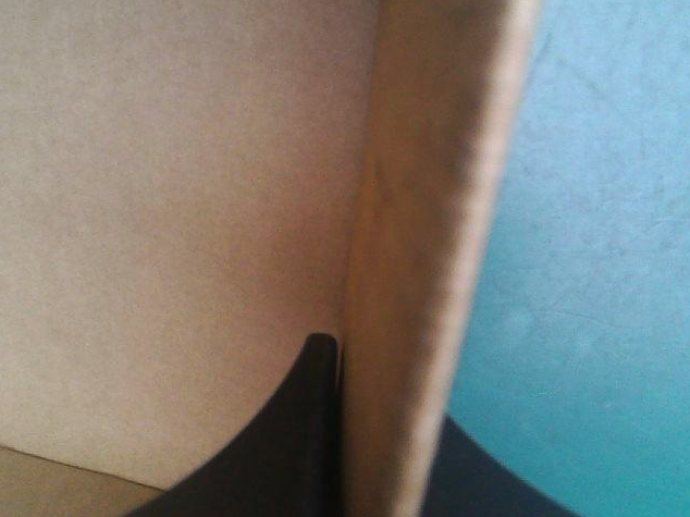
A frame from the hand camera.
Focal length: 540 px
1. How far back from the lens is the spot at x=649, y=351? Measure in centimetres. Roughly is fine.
16cm
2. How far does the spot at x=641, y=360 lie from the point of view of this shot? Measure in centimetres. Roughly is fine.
16cm
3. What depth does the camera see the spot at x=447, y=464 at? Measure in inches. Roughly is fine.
3in
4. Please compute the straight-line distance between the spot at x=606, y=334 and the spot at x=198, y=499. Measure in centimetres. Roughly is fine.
14cm
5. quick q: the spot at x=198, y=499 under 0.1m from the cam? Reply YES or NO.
YES
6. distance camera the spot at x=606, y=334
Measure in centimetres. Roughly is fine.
16cm
